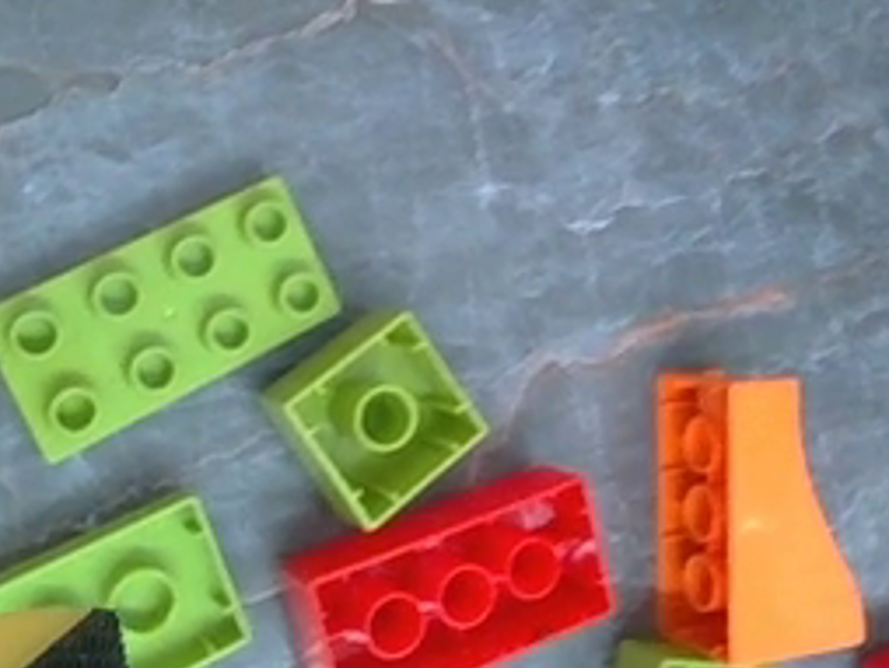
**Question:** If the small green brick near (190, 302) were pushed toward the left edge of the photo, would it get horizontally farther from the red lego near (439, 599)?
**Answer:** Yes.

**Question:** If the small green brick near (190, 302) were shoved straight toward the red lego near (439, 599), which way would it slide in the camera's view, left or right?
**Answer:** Right.

